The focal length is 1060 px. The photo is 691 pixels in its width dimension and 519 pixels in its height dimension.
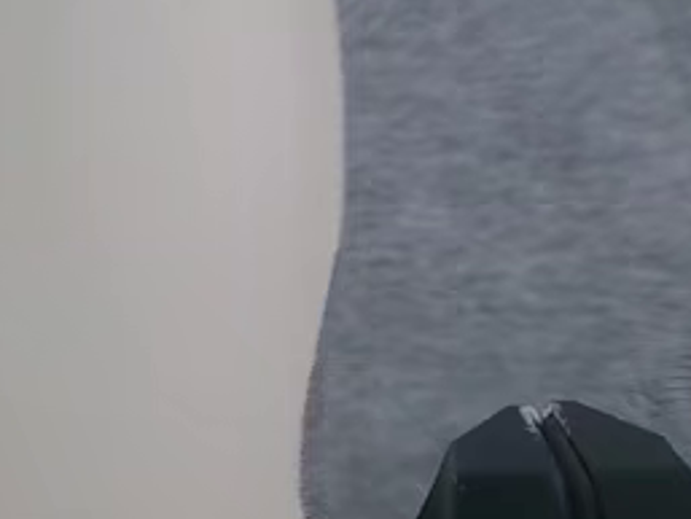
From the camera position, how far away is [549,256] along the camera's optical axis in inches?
4.62

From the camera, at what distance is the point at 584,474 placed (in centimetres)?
7.6

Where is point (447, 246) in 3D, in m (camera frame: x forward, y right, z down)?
(0.121, 0.012, -0.001)

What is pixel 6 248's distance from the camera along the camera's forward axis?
14.5cm

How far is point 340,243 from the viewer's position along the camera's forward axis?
0.411 feet

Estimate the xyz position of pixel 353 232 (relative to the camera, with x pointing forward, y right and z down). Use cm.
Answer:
(12.5, 0.1, -0.3)

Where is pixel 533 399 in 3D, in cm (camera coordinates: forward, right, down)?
(10.6, 1.9, 1.4)

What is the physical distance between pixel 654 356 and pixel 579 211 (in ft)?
0.066

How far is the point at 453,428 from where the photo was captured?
0.349 ft

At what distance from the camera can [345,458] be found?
110mm

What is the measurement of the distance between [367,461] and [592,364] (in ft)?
0.085

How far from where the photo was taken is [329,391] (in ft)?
0.380

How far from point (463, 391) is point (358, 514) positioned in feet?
0.055

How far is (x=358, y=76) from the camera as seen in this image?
0.447 feet

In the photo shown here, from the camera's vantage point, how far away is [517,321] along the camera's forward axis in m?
0.114
